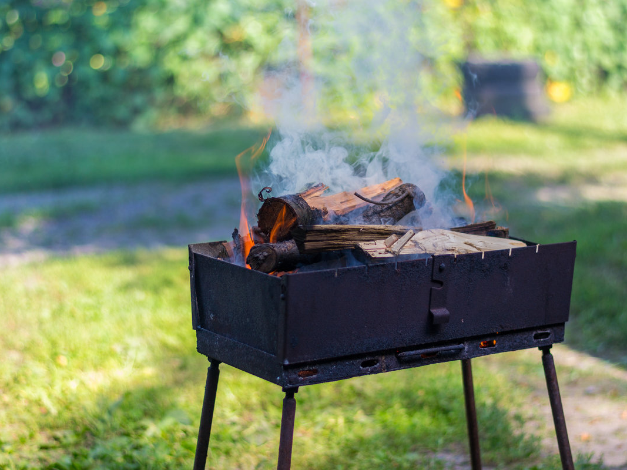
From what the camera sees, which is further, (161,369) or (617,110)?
(617,110)

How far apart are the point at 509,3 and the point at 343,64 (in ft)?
14.3

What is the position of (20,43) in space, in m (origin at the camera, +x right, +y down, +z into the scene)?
(-3.79, -2.48, 9.35)

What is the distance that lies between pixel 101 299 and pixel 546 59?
929 centimetres

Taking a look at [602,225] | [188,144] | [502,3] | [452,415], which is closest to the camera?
[452,415]

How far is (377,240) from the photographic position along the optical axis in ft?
7.10

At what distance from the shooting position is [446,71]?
1011 cm

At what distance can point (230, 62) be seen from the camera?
31.2 ft

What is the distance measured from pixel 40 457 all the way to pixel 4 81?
780 centimetres

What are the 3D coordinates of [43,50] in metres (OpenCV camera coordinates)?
(-3.53, -2.41, 9.46)

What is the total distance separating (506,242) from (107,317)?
272 cm

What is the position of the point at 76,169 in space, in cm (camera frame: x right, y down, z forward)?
(-257, -71, 781)

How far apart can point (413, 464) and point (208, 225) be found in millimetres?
3814

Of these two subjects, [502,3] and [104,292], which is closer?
[104,292]

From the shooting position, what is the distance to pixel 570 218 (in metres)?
6.00

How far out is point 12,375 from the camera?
3.52m

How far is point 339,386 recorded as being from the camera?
3578 mm

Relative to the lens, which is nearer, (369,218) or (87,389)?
(369,218)

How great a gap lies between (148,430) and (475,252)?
1.65m

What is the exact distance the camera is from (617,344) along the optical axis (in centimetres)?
402

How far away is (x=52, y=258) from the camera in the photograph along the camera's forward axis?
532cm

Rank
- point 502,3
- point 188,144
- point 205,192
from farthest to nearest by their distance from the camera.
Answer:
point 502,3, point 188,144, point 205,192

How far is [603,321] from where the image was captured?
4.20m
